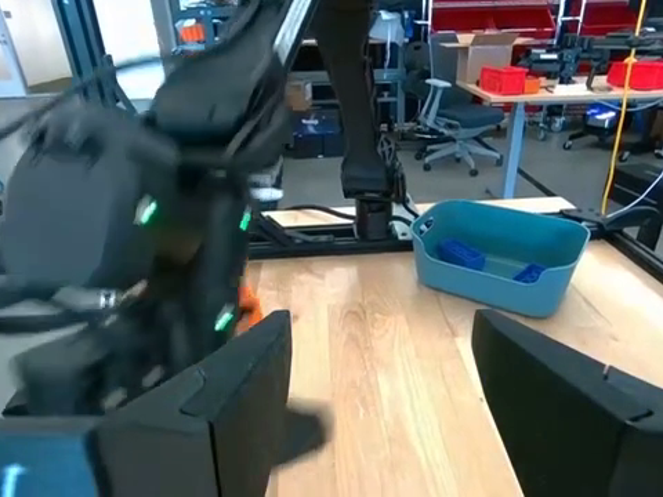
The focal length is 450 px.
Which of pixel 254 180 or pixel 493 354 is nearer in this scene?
pixel 493 354

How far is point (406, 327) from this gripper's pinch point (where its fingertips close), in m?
0.421

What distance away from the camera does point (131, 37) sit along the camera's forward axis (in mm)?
4039

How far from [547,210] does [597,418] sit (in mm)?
806

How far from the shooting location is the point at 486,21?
3.448 meters

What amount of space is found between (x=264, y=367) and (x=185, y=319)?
0.165 metres

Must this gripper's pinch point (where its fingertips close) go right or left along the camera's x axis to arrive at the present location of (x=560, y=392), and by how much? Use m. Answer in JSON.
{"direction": "right", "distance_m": 0.024}

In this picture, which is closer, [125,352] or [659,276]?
[125,352]

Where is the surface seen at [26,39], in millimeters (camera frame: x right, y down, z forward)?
(-2823, -1939, 4158)

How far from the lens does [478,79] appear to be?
2602mm

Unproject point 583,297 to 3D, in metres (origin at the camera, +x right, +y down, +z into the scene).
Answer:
(0.313, 0.061, 0.547)

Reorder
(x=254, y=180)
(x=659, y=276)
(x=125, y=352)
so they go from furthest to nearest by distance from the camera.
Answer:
(x=659, y=276)
(x=254, y=180)
(x=125, y=352)

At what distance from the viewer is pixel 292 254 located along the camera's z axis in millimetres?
680

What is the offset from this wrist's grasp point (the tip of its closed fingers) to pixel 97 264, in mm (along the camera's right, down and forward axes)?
(-102, -13, 63)

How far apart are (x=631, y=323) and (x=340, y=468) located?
37.5cm

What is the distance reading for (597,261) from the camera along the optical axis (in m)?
0.622

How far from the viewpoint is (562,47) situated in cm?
249.4

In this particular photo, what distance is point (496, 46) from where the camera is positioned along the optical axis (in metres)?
2.546

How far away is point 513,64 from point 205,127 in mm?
2812

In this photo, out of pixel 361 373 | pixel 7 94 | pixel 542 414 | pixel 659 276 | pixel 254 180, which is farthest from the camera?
pixel 7 94

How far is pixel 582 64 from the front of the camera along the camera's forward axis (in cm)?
249.5

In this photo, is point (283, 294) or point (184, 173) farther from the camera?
point (283, 294)

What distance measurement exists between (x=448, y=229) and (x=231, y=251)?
458 mm

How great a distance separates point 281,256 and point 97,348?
47.1 cm

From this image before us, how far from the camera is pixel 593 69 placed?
2434mm

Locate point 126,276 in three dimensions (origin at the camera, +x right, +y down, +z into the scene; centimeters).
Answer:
(-8.6, 1.2, 18.7)

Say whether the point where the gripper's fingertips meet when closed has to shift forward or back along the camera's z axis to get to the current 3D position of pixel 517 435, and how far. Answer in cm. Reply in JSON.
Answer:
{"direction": "back", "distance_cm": 2.5}
